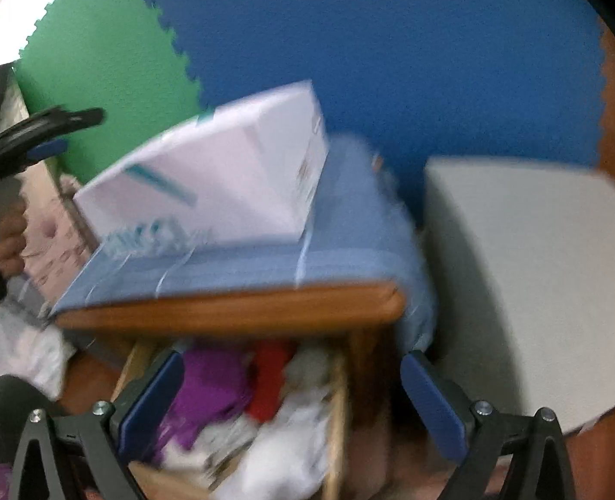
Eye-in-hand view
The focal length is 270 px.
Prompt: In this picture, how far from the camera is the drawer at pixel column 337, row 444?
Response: 0.221 metres

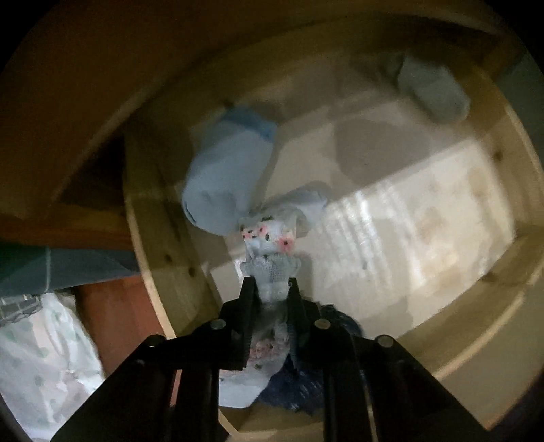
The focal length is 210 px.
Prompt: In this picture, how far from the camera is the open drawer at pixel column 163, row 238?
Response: 0.155 metres

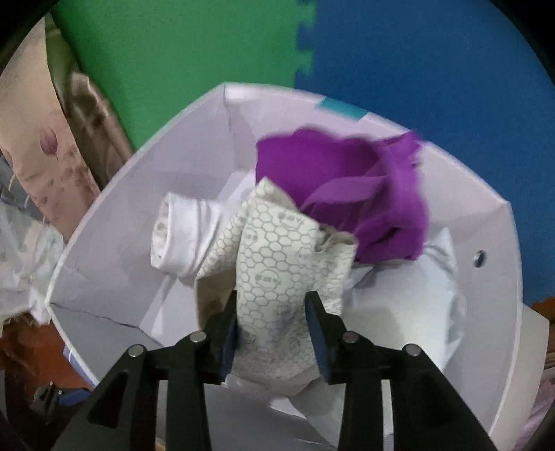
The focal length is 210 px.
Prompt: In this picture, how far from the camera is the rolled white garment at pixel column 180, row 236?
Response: 0.145 metres

